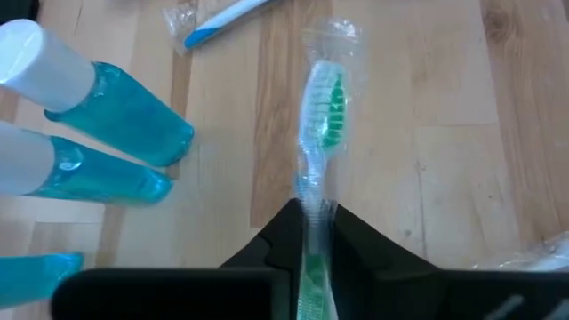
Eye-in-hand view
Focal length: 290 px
Query: The blue-and-white toothbrush at column 196, row 36, relative to the gripper: left side or right side?
Result: left
Query: If the gripper were to line up with the cap at column 46, row 72, would it shift left or right?
Result: left
Query: Measured only along the gripper's pointing direction, how far away from the fingertips is the blue-and-white toothbrush at column 196, row 36?
Result: 10 centimeters
